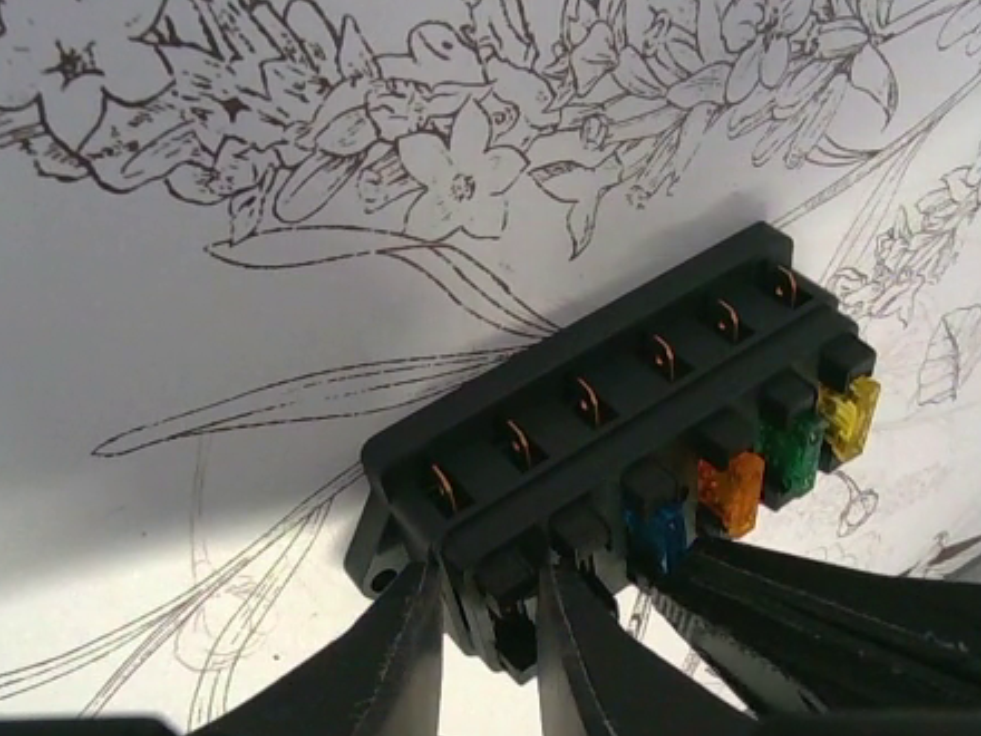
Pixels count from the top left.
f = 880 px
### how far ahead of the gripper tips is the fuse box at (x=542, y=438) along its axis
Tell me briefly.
It's 1.9 centimeters.

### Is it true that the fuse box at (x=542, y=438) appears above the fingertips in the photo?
Yes.

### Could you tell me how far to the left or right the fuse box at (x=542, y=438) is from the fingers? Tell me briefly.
Close to 1.4 centimeters to the right.

